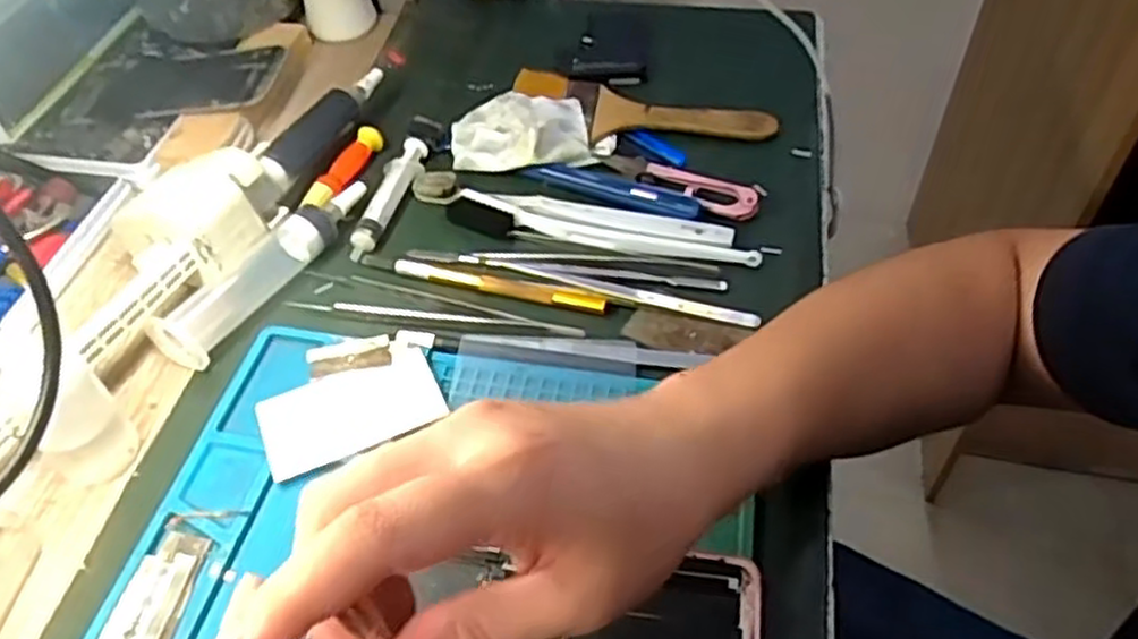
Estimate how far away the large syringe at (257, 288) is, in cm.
45.0
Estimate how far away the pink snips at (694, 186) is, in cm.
49.2
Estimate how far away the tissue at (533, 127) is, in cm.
51.9
